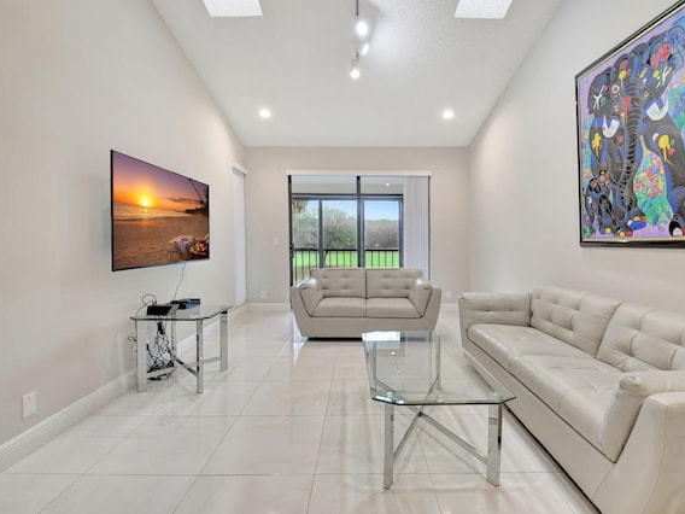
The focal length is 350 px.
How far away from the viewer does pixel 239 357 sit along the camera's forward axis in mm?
3627

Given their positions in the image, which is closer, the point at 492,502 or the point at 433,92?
the point at 492,502

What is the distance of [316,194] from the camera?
6307 millimetres

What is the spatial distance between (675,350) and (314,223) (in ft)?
17.2

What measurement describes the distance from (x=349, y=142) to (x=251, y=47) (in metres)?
2.26

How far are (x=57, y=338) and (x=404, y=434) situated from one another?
2.20 m

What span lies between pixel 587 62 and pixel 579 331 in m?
2.16

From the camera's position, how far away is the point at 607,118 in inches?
98.7

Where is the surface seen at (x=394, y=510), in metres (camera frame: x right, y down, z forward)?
(0.23, 1.10, 1.52)

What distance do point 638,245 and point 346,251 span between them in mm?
4519

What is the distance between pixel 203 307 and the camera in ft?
10.8

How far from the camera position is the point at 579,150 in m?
2.85

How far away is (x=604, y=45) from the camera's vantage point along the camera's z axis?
2578 millimetres

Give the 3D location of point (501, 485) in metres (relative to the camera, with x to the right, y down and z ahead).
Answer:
(0.76, 1.09, 1.65)

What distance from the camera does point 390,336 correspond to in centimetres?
296

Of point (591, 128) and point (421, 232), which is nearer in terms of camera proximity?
point (591, 128)

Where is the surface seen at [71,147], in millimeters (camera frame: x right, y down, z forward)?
(-1736, -702, 2364)

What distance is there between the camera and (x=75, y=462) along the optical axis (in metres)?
1.95

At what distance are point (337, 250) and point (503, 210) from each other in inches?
115

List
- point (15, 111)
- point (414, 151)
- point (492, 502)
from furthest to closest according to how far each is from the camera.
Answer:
1. point (414, 151)
2. point (15, 111)
3. point (492, 502)

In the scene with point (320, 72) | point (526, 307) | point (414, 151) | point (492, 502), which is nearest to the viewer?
point (492, 502)

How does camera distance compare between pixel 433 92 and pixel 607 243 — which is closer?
pixel 607 243

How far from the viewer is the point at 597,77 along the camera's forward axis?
2612 millimetres
